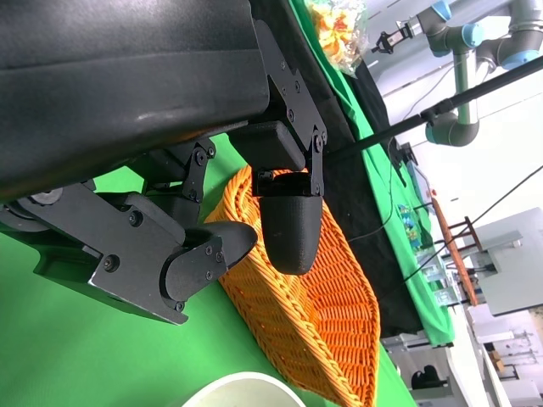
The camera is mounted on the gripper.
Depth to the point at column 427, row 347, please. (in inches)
40.2
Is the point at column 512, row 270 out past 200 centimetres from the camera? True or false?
False.
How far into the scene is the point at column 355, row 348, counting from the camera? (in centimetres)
43.2
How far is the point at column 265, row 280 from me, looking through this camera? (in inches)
11.2
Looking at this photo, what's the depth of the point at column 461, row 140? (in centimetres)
132.8
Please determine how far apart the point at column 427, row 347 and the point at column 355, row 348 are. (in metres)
0.736
